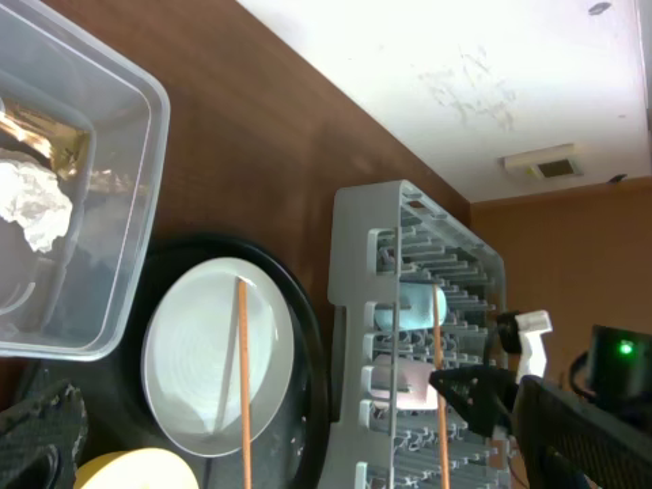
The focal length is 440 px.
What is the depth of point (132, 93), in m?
0.296
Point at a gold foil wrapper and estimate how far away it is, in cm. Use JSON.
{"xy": [59, 141], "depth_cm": 31.5}
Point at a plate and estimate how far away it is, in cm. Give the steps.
Pixel: (190, 378)
Endpoints: (186, 450), (249, 263)
Size in pixels = √((249 - 186)² + (450 - 263)²) = 197 px
Physical size ≈ 18.6 cm
Distance = focal length × physical size / size in pixels = 440 × 18.6 / 197 = 41.5 cm
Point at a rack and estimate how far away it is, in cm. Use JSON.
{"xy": [400, 253], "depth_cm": 55.7}
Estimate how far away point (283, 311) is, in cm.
49.7
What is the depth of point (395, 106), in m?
0.719
